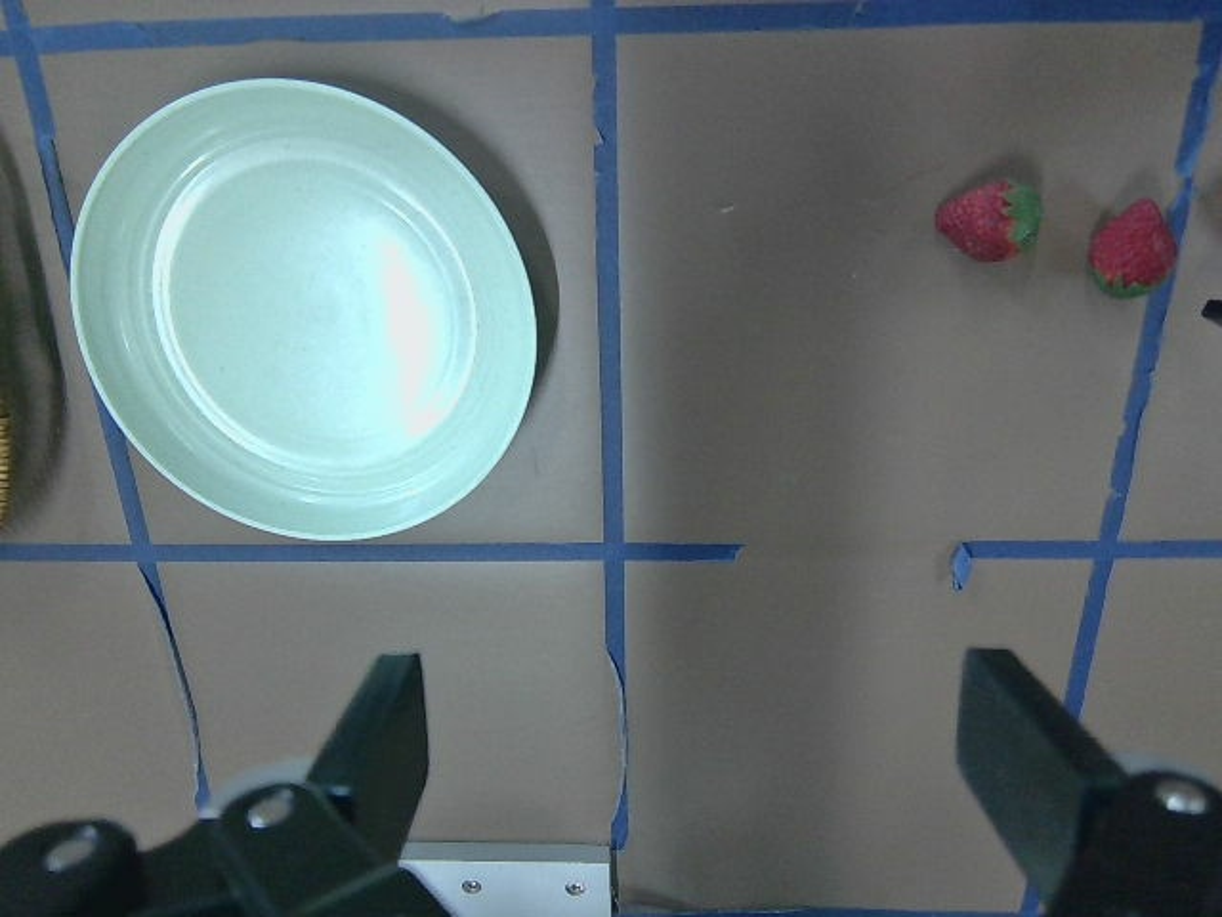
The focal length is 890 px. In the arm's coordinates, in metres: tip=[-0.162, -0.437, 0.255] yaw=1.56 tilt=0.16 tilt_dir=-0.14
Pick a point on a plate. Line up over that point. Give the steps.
Plate: at (302, 310)
Where the gripper would land: (675, 337)
Offset right in the image ≈ -0.164 m
Offset up in the image ≈ 0.015 m
Image right, in the arm's axes = (cos(yaw), sin(yaw)) = (cos(1.56), sin(1.56)) = (0.011, 1.000)
Image up, in the arm's axes = (-sin(yaw), cos(yaw)) = (-1.000, 0.011)
Move = offset right × image right + offset up × image up = -0.164 × (0.011, 1.000) + 0.015 × (-1.000, 0.011) = (-0.017, -0.164) m
Target = tip + move = (-0.162, -0.437) + (-0.017, -0.164) = (-0.179, -0.601) m
Distance to move = √((-0.017)² + (-0.164)²) = 0.165 m
Lined up to begin with (within 0.02 m)? 0.165 ≥ 0.02, so no
